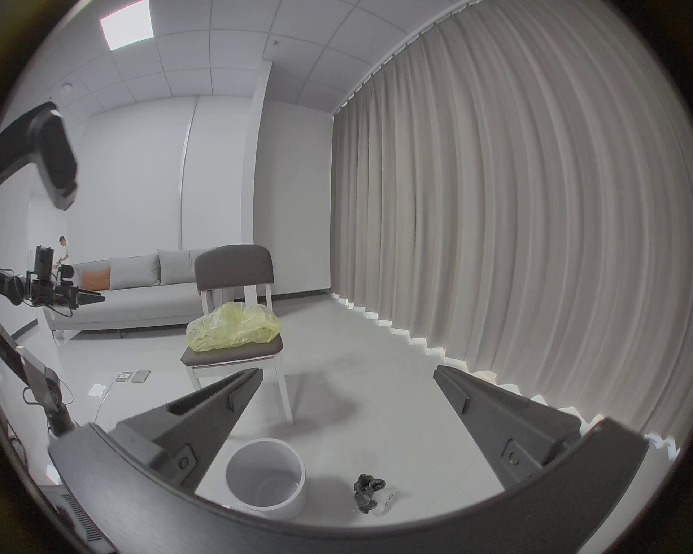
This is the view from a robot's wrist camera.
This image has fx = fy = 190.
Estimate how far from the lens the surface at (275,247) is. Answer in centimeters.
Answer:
238.4 centimeters
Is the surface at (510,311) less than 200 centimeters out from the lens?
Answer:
Yes
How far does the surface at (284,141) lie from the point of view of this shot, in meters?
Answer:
2.175 meters
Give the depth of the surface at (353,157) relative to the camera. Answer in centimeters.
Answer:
205.1 centimeters
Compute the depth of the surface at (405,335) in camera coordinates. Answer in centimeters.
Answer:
159.6 centimeters
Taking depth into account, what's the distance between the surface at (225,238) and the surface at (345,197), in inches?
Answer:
61.6 inches
